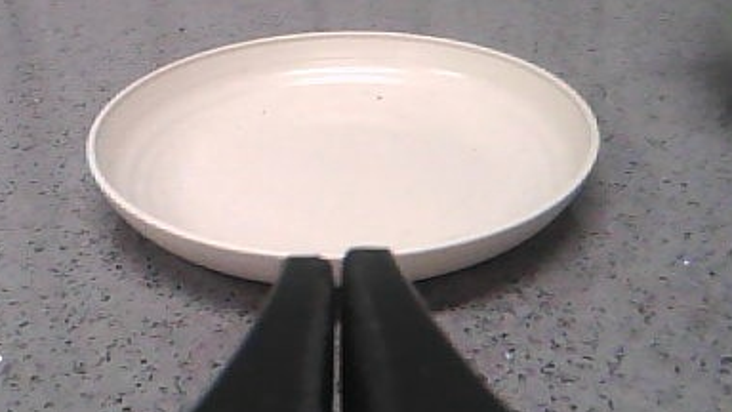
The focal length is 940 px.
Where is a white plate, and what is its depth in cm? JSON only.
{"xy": [260, 151], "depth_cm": 39.3}
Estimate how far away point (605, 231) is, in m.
0.34
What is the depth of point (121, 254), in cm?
33.8
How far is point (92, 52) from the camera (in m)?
0.53
